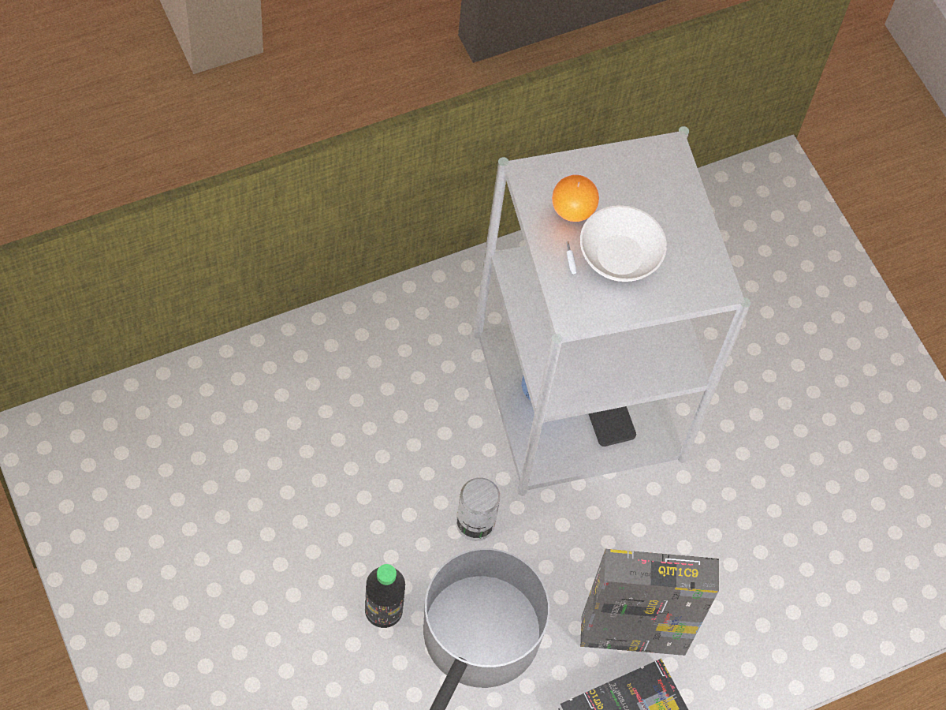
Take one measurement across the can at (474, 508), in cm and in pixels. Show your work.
Physical size: about 6.4 cm
Endpoints: (458, 505), (496, 513)
Size in pixels = sqrt((496 - 458)^2 + (513 - 505)^2) = 39 px
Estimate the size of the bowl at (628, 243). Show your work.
Physical size: about 12.7 cm
Endpoints: (580, 243), (666, 243)
Size in pixels = 666 - 580 = 86 px
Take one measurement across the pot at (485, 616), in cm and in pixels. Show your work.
Physical size: about 22.2 cm
Endpoints: (480, 548), (492, 686)
Size in pixels = sqrt((492 - 480)^2 + (686 - 548)^2) = 139 px
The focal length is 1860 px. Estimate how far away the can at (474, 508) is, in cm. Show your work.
Distance from the camera = focal length * physical size / size in pixels = 1860 * 6.4 / 39 = 305.2 cm
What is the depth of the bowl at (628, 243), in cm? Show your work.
Distance from the camera = focal length * physical size / size in pixels = 1860 * 12.7 / 86 = 274.7 cm
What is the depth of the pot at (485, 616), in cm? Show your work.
Distance from the camera = focal length * physical size / size in pixels = 1860 * 22.2 / 139 = 297.1 cm
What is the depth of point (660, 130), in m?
3.331
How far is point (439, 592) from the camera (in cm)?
308.2
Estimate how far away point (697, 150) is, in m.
3.458
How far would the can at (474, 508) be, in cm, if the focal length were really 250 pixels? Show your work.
Distance from the camera = focal length * physical size / size in pixels = 250 * 6.4 / 39 = 41.0 cm
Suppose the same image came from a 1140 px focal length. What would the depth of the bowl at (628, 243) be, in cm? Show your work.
Distance from the camera = focal length * physical size / size in pixels = 1140 * 12.7 / 86 = 168.3 cm
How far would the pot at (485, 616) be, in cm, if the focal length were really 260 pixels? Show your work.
Distance from the camera = focal length * physical size / size in pixels = 260 * 22.2 / 139 = 41.5 cm
